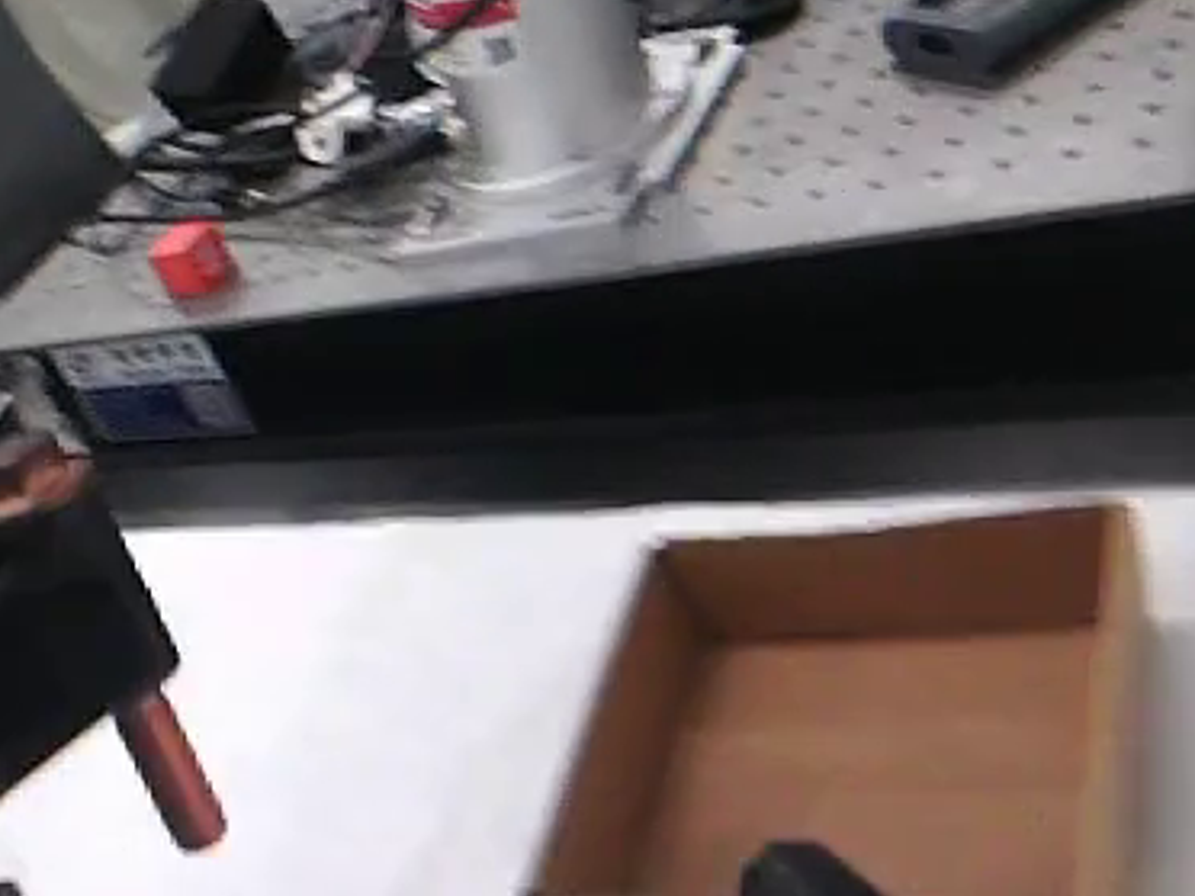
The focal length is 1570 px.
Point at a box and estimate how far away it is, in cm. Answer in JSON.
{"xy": [907, 698], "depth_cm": 50.6}
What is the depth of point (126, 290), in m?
0.881
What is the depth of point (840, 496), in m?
0.602
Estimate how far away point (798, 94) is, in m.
0.739
